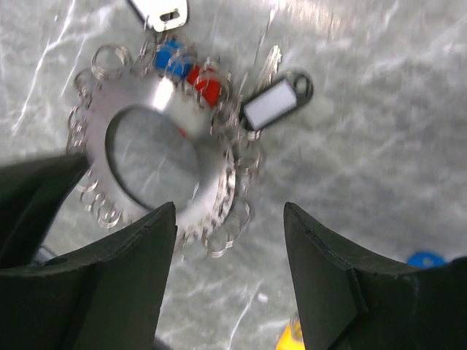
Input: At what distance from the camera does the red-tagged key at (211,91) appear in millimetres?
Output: 180
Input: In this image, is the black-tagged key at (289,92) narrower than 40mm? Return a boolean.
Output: true
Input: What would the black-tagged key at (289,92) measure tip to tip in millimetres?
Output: 48
